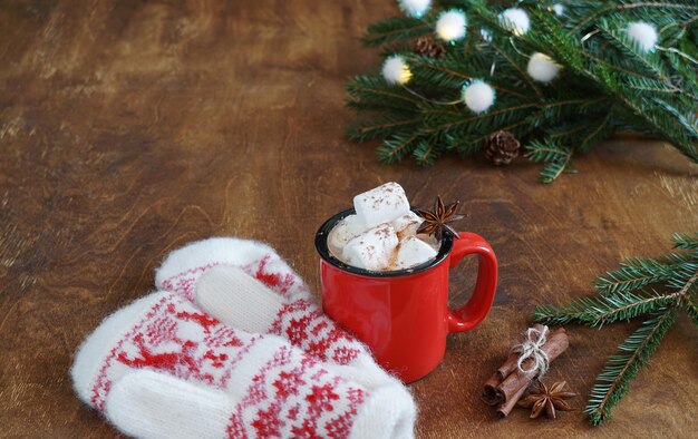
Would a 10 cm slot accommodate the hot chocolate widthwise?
Yes
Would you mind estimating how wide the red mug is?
11.5 cm
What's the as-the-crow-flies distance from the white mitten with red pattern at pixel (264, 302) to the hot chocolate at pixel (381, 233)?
11.7 cm
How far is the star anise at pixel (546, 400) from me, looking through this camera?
86.5 cm
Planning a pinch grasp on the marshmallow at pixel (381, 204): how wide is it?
2.4 cm
